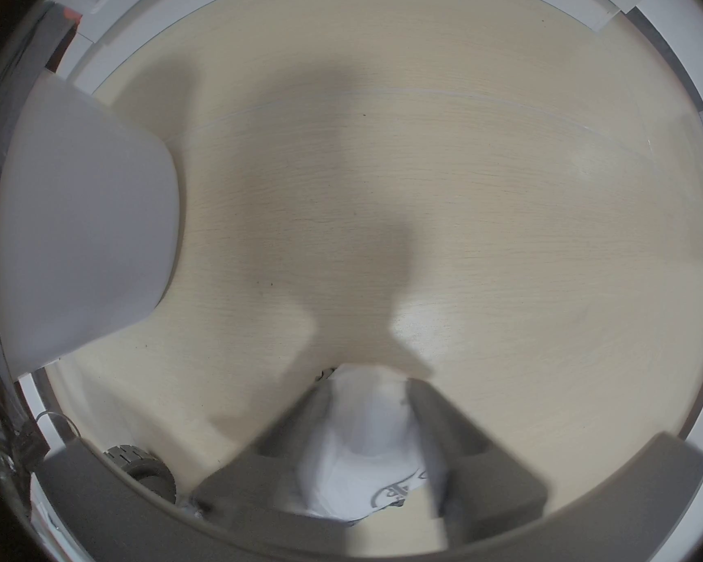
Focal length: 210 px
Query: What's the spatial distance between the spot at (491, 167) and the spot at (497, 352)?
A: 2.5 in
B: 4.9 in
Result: B
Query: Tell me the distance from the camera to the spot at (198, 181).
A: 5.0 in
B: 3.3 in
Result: A
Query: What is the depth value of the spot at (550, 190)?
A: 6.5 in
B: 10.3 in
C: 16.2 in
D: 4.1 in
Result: D
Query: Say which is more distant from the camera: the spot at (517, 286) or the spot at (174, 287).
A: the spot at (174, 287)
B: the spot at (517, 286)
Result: A
